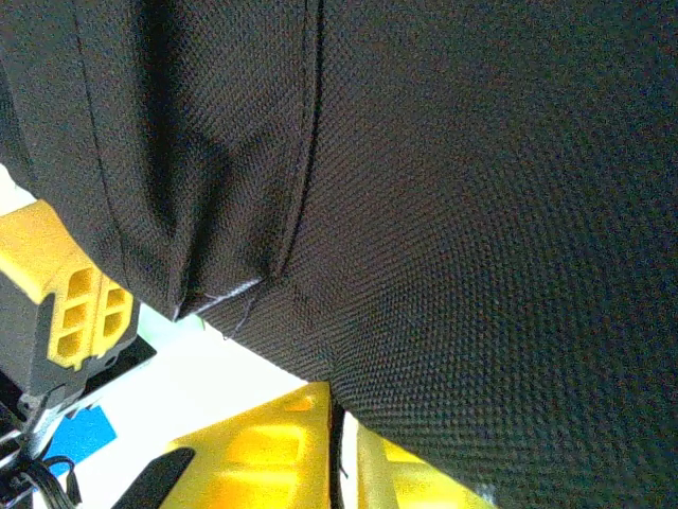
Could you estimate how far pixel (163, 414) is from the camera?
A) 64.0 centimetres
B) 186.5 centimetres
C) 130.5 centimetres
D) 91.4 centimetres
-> A
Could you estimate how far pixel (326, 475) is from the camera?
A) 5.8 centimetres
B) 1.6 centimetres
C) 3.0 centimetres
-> A
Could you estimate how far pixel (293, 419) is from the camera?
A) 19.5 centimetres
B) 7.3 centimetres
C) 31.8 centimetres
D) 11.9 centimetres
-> B
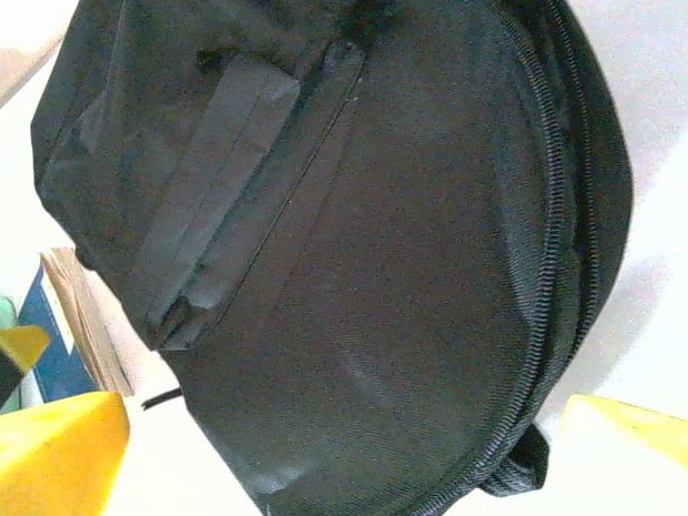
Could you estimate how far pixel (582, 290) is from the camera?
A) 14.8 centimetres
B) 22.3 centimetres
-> A
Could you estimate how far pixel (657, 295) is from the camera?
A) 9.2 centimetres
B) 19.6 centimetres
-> B
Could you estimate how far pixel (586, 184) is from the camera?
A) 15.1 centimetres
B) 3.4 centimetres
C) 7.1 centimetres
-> A
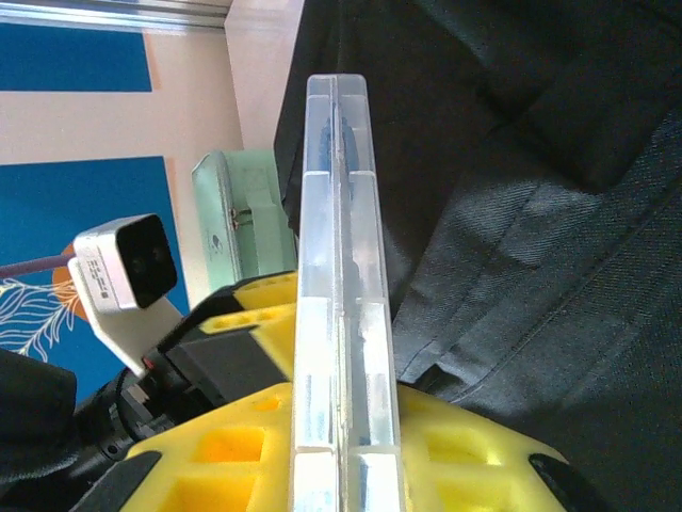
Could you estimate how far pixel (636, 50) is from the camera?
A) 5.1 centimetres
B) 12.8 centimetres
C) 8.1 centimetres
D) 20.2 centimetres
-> B
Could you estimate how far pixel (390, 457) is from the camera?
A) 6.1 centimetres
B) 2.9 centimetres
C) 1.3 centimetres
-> A
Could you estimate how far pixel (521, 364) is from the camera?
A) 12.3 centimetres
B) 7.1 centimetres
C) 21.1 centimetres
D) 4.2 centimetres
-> C
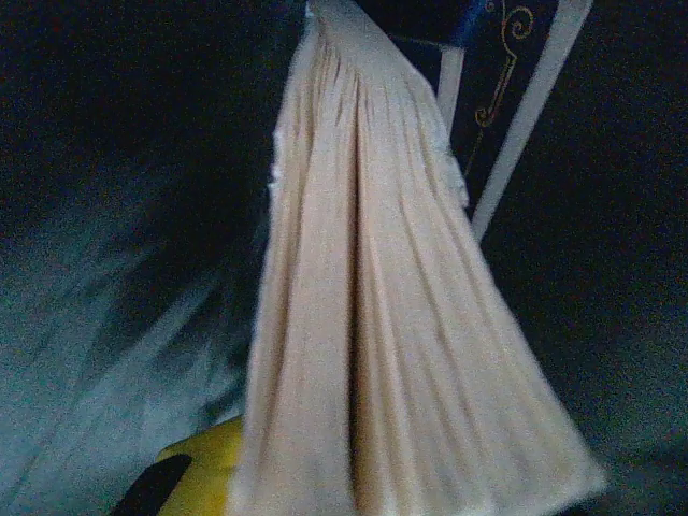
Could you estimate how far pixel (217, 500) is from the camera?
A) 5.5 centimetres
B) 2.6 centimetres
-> A
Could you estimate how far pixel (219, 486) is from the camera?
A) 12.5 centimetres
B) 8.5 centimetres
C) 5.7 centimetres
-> C
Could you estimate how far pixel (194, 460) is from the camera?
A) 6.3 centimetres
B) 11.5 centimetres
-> A
